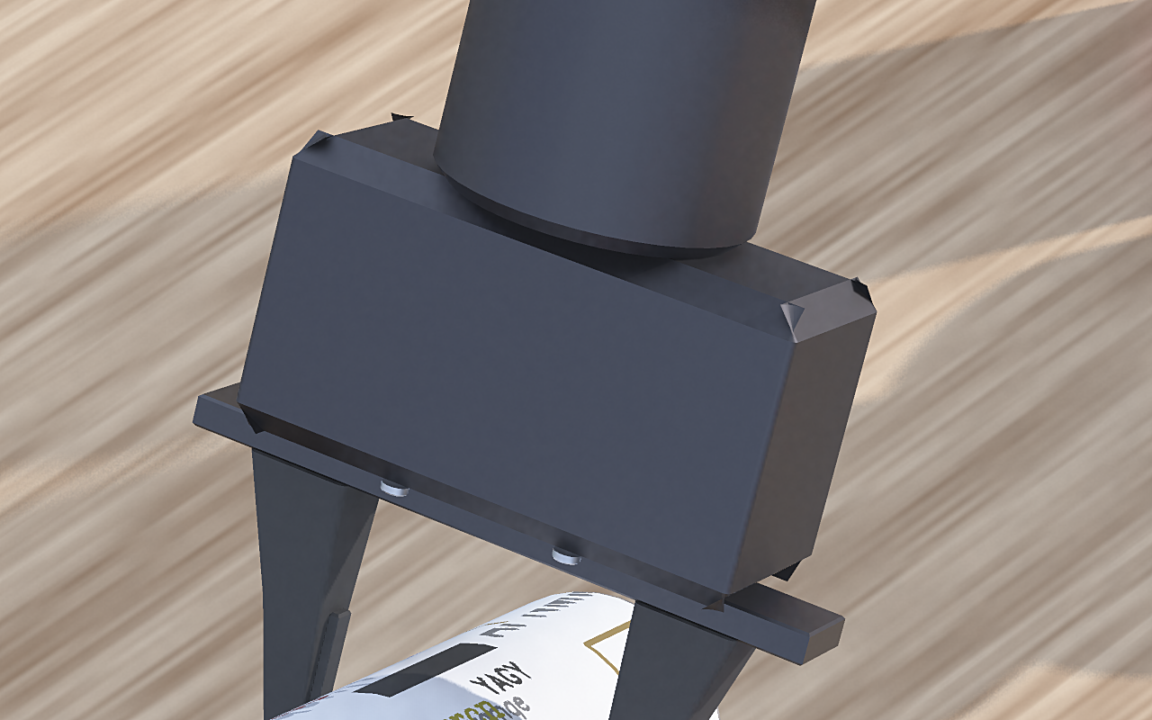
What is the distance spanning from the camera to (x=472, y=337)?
0.832 metres

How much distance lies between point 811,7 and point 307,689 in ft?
0.509

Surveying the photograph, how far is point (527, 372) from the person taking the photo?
828 millimetres

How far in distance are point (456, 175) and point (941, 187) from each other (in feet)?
1.183

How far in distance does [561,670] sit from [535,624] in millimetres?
20

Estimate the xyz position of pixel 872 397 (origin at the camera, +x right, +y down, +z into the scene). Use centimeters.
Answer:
(6.8, 0.9, 113.5)

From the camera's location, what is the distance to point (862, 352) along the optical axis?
2.748 ft

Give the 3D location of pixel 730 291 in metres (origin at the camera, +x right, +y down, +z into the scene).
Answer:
(0.025, -0.011, 0.814)

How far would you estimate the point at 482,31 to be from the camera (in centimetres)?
81.7

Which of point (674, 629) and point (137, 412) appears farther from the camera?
point (137, 412)

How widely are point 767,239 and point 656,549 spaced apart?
13.45 inches

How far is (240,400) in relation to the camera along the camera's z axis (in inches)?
33.61

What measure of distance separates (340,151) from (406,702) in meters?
0.094

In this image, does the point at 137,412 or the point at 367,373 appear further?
the point at 137,412

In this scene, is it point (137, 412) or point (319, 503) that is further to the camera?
point (137, 412)

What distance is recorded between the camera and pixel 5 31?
1187mm

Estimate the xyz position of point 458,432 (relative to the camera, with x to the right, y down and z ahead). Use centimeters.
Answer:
(-2.0, 1.2, 83.6)

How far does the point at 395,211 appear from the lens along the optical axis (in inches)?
32.86

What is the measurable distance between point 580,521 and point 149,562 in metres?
0.299

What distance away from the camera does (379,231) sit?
83.7 centimetres

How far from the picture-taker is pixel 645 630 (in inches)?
32.98
